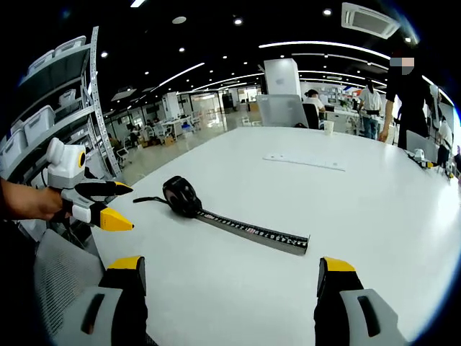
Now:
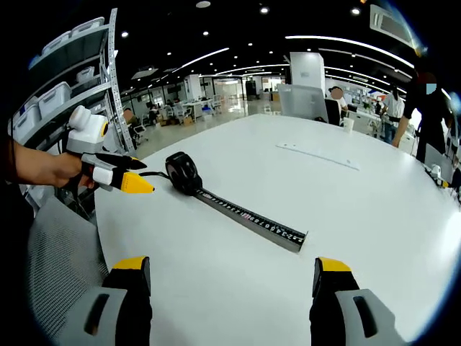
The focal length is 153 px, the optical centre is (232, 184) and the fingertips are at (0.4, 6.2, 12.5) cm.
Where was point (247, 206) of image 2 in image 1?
[248, 221]
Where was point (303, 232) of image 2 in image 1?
[305, 236]
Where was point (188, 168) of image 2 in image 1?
[187, 192]
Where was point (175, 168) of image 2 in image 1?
[174, 193]
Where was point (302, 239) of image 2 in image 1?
[306, 243]
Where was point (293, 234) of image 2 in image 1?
[297, 240]
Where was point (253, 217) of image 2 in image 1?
[257, 230]
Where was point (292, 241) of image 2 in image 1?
[297, 246]
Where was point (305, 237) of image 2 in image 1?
[307, 241]
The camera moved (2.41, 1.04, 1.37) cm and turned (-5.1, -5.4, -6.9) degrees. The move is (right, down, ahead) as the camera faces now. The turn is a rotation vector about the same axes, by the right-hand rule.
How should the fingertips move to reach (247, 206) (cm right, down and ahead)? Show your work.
Match in image 1: (248, 221)
Lens distortion: small
With the camera's turn undone = (248, 221) rotated by (5.1, 5.4, 6.9) degrees = (259, 210)
Parallax in x = 259 - 247 = 12 px
Pixels from centre = 259 - 232 = 27 px
Depth = (focal length · move right - pixels from centre · move ahead) / parallax = (153 · 2.41 - 27 · 1.37) / 12 = (368.73 - 36.99) / 12 = 331.74 / 12 = 27.6 cm
Right of the camera = (x - centre x) · depth / focal length = (247 - 232) · 27.6 / 153 = 2.7 cm
Down from the camera = (y - centre y) · depth / focal length = (206 - 184) · 27.6 / 153 = 4.0 cm
Offset = (right, down, depth) - fingertips = (2.7, 4.0, 27.6) - (0.4, 6.2, 12.5) = (2.3, -2.2, 15.1) cm
Would the fingertips close on that exact spot? no
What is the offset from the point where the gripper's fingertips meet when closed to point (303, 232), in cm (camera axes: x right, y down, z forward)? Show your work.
Match in image 1: (305, 236)
Lens distortion: too large to triangulate
Depth ≈ 20.9 cm
Right of the camera ≈ 10.9 cm
Down from the camera ≈ 7.4 cm
Offset = (right, down, depth) - fingertips = (10.9, 7.4, 20.9) - (0.4, 6.2, 12.5) = (10.5, 1.2, 8.4) cm
Would the fingertips close on that exact spot? no
